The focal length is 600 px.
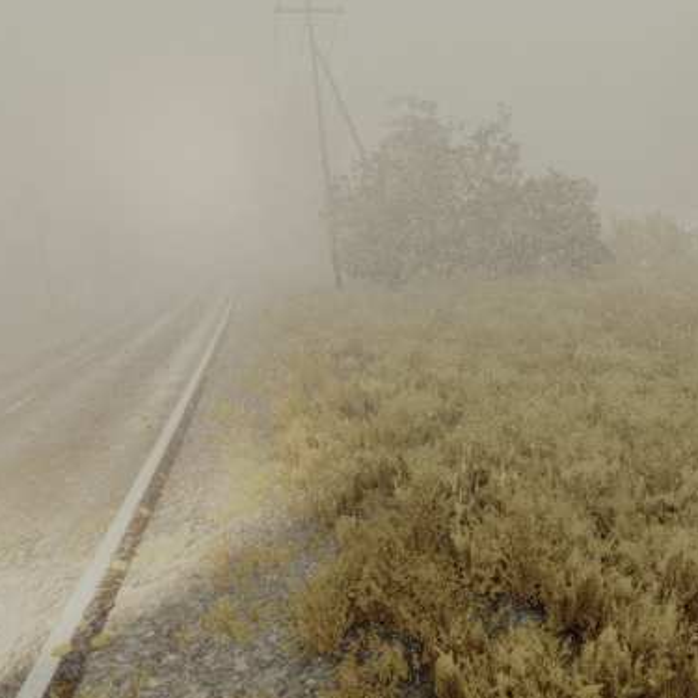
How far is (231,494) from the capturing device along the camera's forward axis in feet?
23.5

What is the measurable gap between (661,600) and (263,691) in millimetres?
2600

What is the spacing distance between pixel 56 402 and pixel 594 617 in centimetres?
1140

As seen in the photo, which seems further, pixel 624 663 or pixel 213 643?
pixel 213 643

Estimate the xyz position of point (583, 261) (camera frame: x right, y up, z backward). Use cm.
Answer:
(709, 269, -1744)

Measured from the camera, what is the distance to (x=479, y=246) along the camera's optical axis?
20106mm

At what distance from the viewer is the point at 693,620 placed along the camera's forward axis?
4.07m

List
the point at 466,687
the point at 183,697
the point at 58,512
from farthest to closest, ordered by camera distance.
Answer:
the point at 58,512 → the point at 183,697 → the point at 466,687

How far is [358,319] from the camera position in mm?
17215

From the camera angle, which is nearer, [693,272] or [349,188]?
[693,272]

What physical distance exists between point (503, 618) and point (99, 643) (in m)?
2.96

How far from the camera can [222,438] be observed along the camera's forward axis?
9.05 meters

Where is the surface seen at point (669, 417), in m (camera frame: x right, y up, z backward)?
(3.30, -0.68, -6.05)

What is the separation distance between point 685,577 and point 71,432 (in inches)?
359

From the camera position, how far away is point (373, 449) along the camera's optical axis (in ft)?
23.1

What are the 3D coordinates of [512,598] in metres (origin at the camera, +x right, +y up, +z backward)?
(1.20, -1.78, -4.44)

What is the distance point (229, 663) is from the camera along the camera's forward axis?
436 centimetres

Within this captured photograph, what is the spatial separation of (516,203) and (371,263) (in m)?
5.83

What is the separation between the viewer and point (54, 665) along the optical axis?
4.47 m

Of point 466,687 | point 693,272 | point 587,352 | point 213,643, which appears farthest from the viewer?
point 693,272

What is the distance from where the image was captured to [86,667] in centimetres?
454

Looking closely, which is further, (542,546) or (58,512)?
(58,512)
